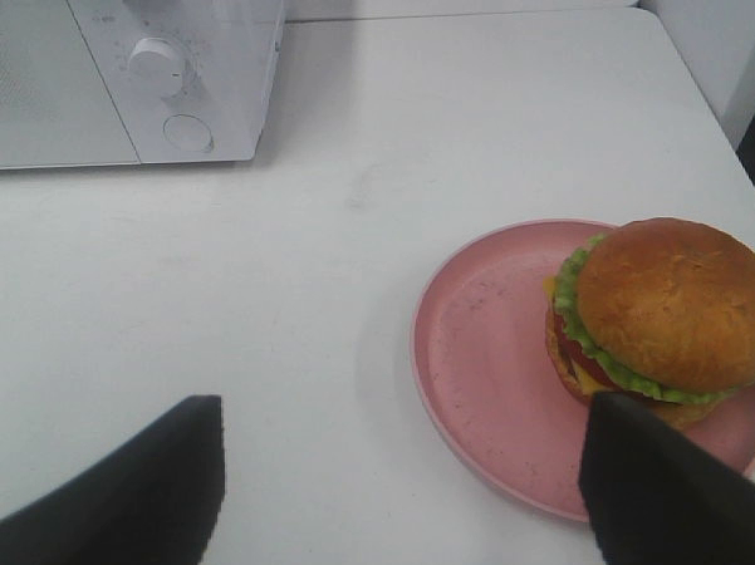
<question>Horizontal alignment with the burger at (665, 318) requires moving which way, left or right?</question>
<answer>right</answer>
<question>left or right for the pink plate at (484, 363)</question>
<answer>right</answer>
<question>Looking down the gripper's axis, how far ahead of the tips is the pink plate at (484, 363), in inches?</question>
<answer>9.6</answer>
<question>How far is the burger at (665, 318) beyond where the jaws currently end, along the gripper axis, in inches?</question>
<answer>6.2</answer>
